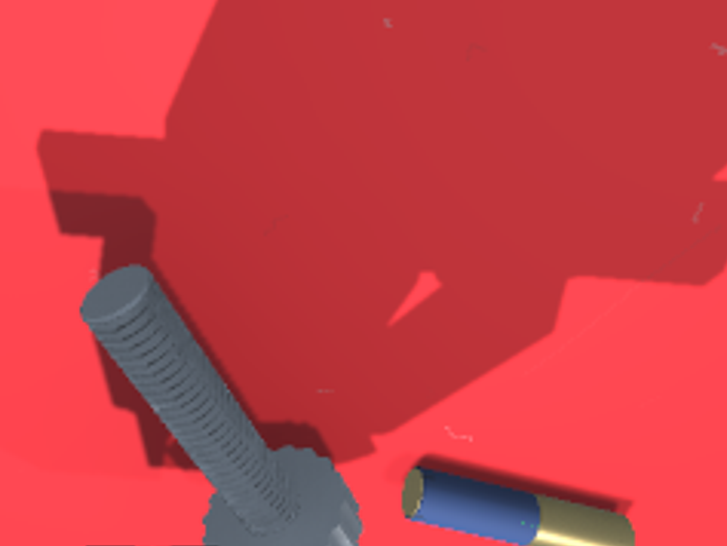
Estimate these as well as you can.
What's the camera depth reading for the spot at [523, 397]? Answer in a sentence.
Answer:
That's 13.6 centimetres.
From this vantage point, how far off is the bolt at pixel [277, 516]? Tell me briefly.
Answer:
12.5 centimetres.
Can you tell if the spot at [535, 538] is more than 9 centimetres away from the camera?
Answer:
yes
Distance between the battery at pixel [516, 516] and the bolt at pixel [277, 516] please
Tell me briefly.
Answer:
Around 4.8 centimetres, point to point.
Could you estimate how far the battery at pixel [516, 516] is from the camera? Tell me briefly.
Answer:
14.4 centimetres.
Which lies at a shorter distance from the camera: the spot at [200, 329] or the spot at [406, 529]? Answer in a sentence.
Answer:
That would be the spot at [200, 329].
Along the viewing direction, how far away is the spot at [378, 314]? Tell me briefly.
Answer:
12.2 centimetres from the camera.
